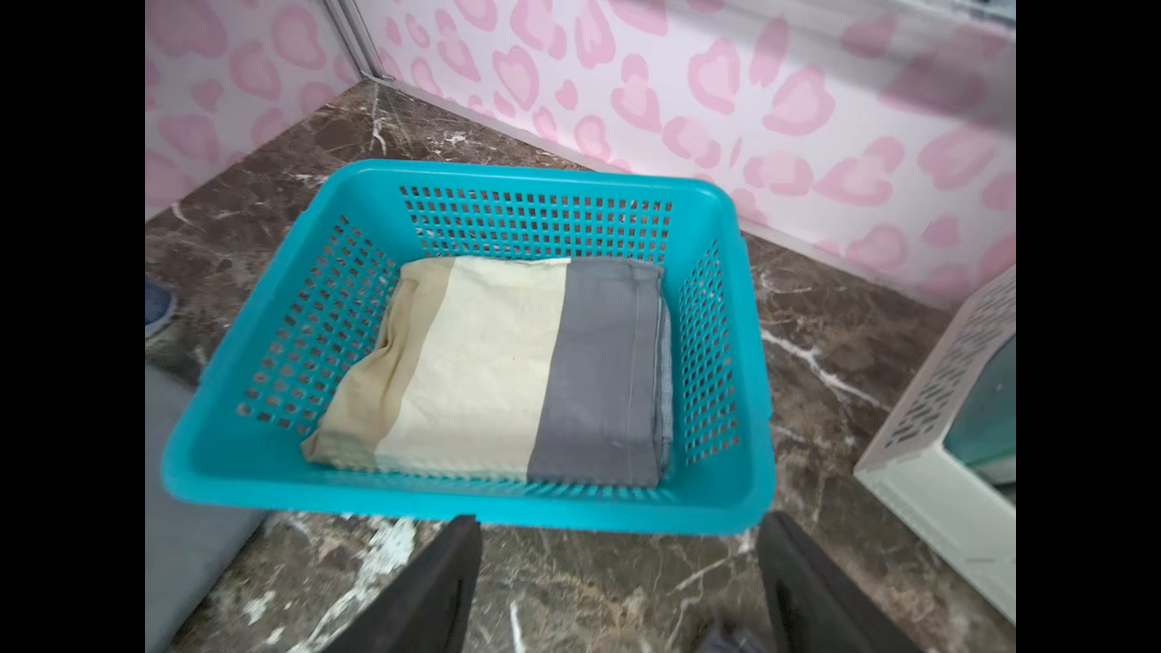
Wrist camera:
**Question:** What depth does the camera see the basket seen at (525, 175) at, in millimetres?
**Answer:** Approx. 327 mm.

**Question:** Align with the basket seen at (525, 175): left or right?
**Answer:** Left.

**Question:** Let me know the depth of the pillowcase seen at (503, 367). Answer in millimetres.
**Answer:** Approx. 331 mm.

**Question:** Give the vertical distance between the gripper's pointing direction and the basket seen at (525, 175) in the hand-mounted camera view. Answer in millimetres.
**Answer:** Up by 56 mm.

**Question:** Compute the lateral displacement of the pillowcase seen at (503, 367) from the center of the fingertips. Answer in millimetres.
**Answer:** Left by 102 mm.

